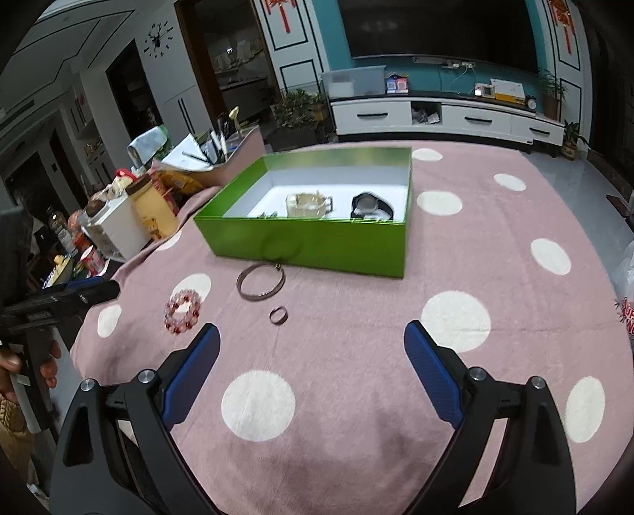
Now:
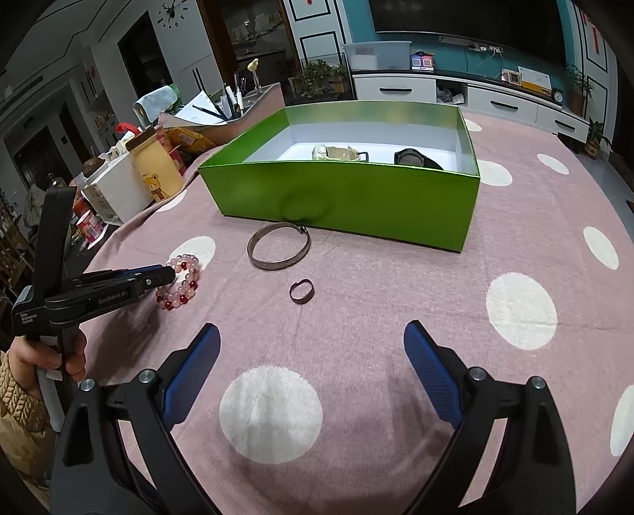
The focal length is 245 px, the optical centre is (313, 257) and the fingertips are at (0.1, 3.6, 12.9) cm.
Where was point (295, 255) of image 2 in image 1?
[273, 288]
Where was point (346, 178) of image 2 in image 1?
[307, 229]
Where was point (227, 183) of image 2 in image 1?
[217, 228]
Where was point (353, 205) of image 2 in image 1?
[315, 248]
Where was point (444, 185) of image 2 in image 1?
[383, 232]
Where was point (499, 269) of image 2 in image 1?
[436, 289]
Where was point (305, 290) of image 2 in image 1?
[281, 314]
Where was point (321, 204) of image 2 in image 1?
[293, 247]
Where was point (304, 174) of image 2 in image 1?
[278, 225]
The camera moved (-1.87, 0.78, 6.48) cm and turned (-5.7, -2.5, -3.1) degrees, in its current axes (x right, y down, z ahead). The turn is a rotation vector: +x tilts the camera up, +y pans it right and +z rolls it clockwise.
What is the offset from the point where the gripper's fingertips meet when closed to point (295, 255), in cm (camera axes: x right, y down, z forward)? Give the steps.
In image 1: (273, 288)
Lens distortion: small
Corrected for the turn = (273, 288) rotated by (5.7, 2.5, 3.1) degrees = (283, 261)
Parallax in x = 283 - 295 = -12 px
Pixels from centre = 283 - 313 = -30 px
Depth = (focal length × move right - pixels from centre × move ahead) / parallax = (245 × (-1.87) - (-30) × 6.48) / (-12) = (-458.15 - (-194.4)) / (-12) = -263.75 / (-12) = 22.0 cm
Right of the camera = (x - centre x) × depth / focal length = (295 - 313) × 22.0 / 245 = -1.6 cm
Down from the camera = (y - centre y) × depth / focal length = (255 - 257) × 22.0 / 245 = -0.2 cm
From the fingertips = (right, down, depth) - fingertips = (-1.6, -0.2, 22.0) - (0.1, 3.6, 12.9) = (-1.7, -3.8, 9.1) cm
If I closed now, would that point be between the fingertips? no
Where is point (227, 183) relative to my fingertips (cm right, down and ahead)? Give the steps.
In image 1: (217, 228)
Lens distortion: too large to triangulate
Depth ≈ 24.0 cm
Right of the camera ≈ -9.2 cm
Down from the camera ≈ -7.8 cm
From the fingertips = (right, down, depth) - fingertips = (-9.2, -7.8, 24.0) - (0.1, 3.6, 12.9) = (-9.3, -11.4, 11.1) cm
If I closed now, would that point be between the fingertips? no
